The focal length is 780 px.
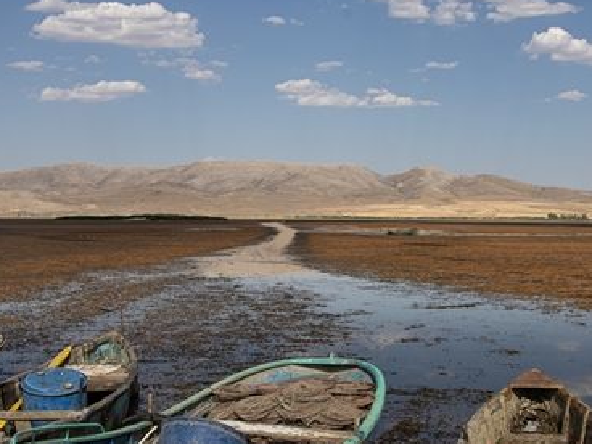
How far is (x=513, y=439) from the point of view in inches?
462

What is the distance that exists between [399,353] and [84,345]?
8.86 m

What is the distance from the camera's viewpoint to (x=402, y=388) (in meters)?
17.1

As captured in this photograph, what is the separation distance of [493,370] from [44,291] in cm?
2063

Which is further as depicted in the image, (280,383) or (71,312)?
(71,312)

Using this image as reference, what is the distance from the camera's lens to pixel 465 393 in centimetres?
1675

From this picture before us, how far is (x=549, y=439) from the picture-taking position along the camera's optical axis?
1166 cm

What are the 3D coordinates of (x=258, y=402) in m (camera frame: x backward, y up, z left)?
(-11.84, -2.79, 0.58)

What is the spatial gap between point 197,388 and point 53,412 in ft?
19.8

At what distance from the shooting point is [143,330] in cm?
2386

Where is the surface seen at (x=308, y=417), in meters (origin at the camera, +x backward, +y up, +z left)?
(-11.18, -2.84, -0.17)

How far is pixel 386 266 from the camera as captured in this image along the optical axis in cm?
4417

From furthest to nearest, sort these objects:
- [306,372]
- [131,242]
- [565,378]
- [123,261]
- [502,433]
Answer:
[131,242] > [123,261] > [565,378] > [306,372] > [502,433]

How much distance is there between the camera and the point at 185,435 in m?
9.57

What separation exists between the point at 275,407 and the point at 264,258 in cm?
3819

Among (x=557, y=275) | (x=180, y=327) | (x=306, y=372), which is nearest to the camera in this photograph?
(x=306, y=372)

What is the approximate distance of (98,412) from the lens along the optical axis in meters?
11.7

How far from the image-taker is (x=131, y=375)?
1353 centimetres

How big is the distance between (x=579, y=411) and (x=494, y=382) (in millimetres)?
6303

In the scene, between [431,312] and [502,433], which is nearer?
[502,433]

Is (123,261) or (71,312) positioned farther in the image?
(123,261)

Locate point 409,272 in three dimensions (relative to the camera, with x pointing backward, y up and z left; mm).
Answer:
(-40694, -2695, -5939)

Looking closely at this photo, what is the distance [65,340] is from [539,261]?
106 feet
